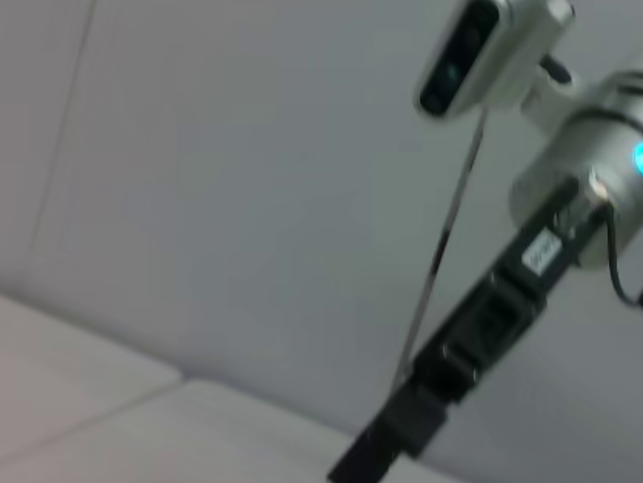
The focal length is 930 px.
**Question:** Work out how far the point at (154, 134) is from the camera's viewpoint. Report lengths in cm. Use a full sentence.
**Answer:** Seen from the camera, the point at (154, 134) lies at a depth of 82.1cm.

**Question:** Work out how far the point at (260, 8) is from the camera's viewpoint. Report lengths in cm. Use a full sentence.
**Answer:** Seen from the camera, the point at (260, 8) lies at a depth of 78.3cm.

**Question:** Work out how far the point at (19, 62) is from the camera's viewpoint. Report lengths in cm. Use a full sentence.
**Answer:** Seen from the camera, the point at (19, 62) lies at a depth of 85.4cm.

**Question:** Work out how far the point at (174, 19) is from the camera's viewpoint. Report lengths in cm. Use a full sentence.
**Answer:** Seen from the camera, the point at (174, 19) lies at a depth of 80.6cm.

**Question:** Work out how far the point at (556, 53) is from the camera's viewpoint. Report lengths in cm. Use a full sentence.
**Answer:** Seen from the camera, the point at (556, 53) lies at a depth of 71.5cm.

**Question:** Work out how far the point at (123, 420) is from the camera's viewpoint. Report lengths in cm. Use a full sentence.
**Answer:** Seen from the camera, the point at (123, 420) lies at a depth of 68.7cm.

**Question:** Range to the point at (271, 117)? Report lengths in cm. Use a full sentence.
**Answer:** The camera depth at the point at (271, 117) is 78.8cm.

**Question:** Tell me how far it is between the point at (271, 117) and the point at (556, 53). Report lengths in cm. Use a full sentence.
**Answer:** The actual distance between the point at (271, 117) and the point at (556, 53) is close to 23.8cm.

